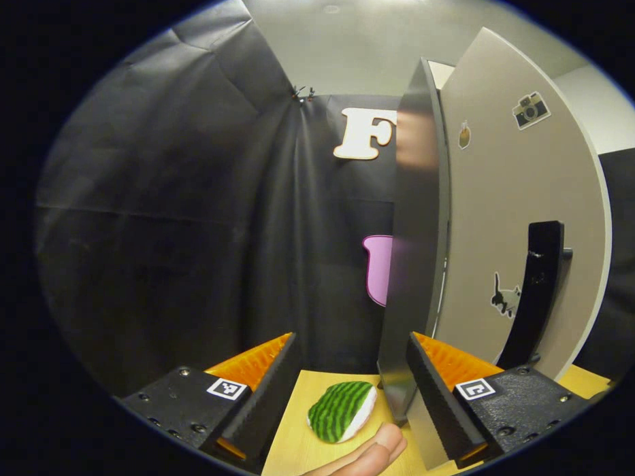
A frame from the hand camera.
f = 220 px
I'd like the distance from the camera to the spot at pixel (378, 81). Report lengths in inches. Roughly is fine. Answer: About 34 in
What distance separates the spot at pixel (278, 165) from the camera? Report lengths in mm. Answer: About 758 mm
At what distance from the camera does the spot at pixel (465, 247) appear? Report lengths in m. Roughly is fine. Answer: About 0.24 m
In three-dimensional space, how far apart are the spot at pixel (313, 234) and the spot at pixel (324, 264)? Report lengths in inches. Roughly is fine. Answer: About 5 in
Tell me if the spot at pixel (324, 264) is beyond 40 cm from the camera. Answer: Yes
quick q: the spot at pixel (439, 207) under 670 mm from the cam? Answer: Yes
